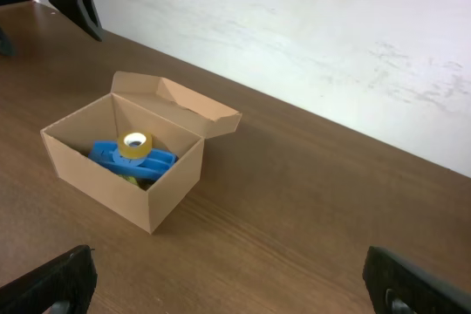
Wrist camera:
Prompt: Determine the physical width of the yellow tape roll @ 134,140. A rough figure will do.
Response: Around 5 centimeters, I'd say.

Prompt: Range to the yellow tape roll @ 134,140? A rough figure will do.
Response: The yellow tape roll @ 134,140 sits about 48 centimeters away.

